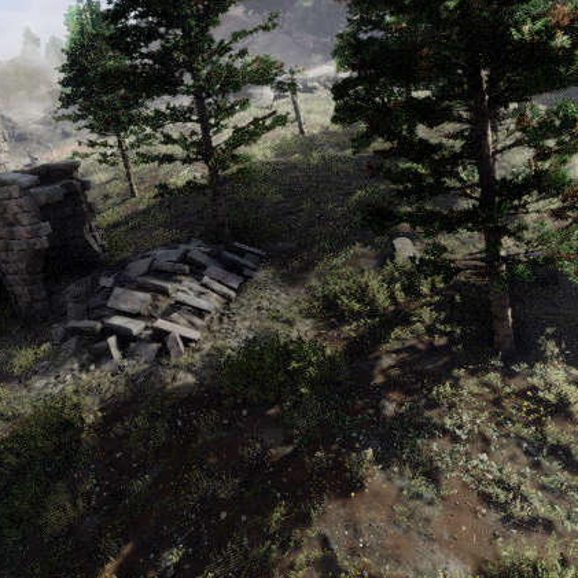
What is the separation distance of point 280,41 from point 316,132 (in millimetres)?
45803

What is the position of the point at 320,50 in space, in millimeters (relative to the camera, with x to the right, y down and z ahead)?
(4940, -37372, 65114)

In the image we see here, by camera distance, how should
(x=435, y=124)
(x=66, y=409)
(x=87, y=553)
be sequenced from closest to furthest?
(x=87, y=553), (x=435, y=124), (x=66, y=409)

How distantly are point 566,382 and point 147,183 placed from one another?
2170cm

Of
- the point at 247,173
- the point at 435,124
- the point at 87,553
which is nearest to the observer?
the point at 87,553

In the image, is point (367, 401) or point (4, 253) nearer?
point (367, 401)

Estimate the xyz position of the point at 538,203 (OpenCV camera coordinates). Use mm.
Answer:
(8119, -2919, 15257)

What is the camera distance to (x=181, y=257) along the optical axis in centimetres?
1409

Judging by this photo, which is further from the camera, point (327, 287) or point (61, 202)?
point (61, 202)

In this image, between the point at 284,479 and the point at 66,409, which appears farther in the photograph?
the point at 66,409

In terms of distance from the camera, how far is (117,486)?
8.30 meters

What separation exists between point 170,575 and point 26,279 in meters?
10.4

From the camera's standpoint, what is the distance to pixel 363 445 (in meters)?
8.02

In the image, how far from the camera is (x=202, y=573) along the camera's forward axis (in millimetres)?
6880

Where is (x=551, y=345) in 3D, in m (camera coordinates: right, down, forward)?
(4.98, 0.99, 9.36)

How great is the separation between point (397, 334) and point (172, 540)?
5.94 meters

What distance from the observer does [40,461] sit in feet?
30.3

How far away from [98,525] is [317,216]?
12325 mm

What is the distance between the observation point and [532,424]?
815 cm

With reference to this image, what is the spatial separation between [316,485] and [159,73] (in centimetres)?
1134

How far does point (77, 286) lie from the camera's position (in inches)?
599

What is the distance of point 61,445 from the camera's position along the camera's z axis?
9.60 metres

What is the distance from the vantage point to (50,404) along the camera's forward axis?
9.95 meters
